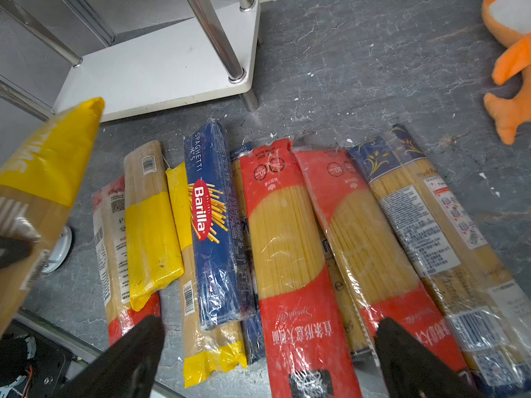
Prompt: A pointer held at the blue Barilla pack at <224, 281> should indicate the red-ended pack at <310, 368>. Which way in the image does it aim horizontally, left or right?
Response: right

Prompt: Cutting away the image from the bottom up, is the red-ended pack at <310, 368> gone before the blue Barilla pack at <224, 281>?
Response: yes

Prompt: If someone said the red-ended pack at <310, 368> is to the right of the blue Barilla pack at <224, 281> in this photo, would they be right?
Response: yes

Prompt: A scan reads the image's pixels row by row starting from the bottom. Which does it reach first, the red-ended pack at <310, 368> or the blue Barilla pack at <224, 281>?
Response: the red-ended pack

